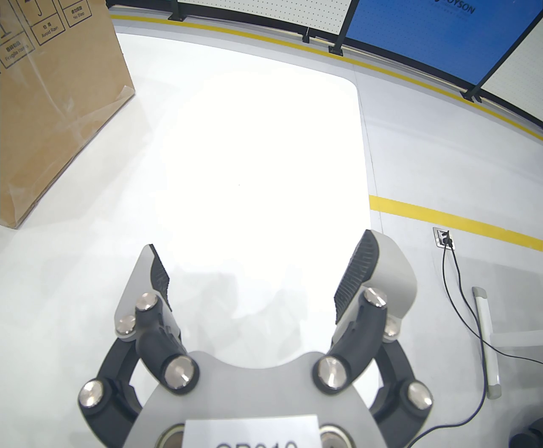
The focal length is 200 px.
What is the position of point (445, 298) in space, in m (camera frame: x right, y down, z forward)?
(0.772, 0.314, 0.825)

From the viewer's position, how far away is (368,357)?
62mm

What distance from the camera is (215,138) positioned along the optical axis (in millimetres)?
270

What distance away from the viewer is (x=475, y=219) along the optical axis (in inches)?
46.01

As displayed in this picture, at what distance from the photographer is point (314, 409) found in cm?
5.0

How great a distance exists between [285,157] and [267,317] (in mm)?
193

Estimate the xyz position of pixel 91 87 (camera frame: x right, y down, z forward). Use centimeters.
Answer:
(-19.6, -15.7, 21.7)

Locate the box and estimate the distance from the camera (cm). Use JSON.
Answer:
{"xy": [50, 97], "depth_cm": 18.0}

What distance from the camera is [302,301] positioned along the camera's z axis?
19.2 centimetres

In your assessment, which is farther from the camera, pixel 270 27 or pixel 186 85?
pixel 270 27

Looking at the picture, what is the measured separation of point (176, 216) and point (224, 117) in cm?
16.5

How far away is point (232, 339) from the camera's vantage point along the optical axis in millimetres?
172

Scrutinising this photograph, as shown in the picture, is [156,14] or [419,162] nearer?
[419,162]

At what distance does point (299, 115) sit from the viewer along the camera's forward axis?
31.2 cm

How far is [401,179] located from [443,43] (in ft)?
5.821

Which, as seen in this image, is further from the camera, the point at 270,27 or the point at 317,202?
the point at 270,27

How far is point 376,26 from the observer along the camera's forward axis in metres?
1.704

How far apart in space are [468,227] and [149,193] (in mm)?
1605
